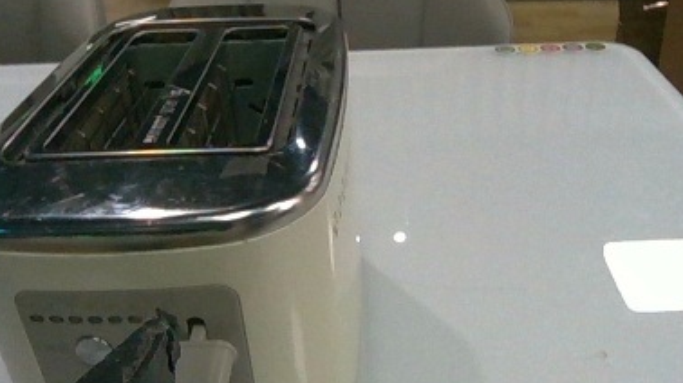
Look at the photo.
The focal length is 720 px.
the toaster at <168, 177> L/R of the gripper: left
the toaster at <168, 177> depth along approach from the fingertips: 15.7cm
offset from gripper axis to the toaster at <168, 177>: left: 9.1cm; down: 7.3cm
